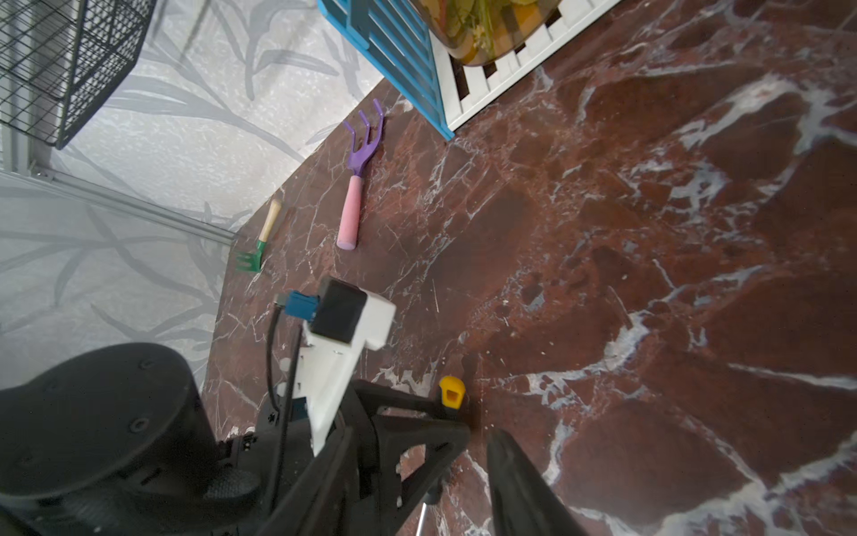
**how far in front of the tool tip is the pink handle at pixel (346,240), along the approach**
Around 31.3 cm forward.

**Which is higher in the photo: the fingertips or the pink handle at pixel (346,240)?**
The pink handle at pixel (346,240) is higher in the photo.

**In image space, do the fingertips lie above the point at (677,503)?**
Yes.

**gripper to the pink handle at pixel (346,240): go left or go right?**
Confirmed: left.

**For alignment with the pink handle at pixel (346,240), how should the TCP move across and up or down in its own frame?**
Move 10.0 cm left and 6.0 cm down.

